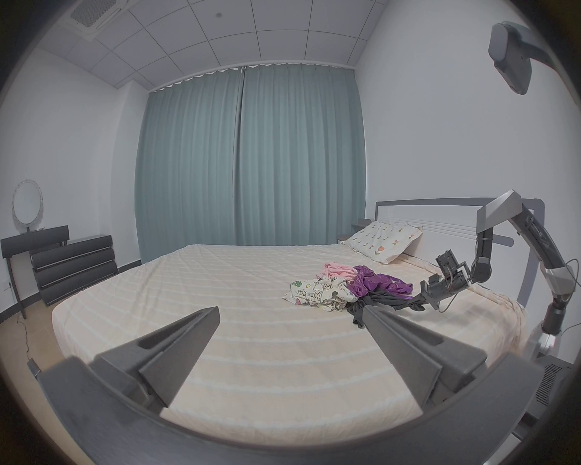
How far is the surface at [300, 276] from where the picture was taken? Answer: Somewhere near 83 centimeters.
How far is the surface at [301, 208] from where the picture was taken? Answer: Somewhere near 187 centimeters.
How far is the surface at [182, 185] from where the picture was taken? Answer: Somewhere near 179 centimeters.
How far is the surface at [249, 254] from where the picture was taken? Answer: Somewhere near 127 centimeters.
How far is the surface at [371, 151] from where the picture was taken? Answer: Somewhere near 161 centimeters.
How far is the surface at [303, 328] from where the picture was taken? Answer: Somewhere near 44 centimeters.
